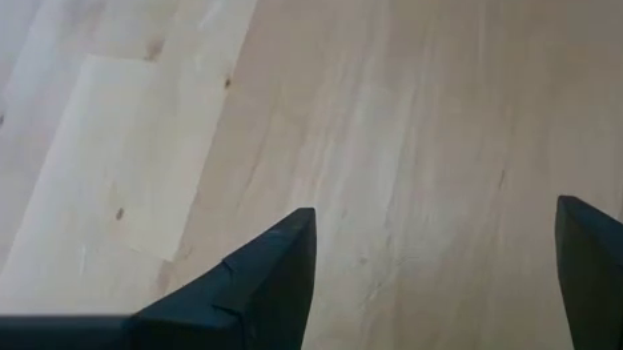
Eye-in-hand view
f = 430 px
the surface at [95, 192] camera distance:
218 millimetres
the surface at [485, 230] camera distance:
166 millimetres
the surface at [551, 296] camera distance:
155 millimetres
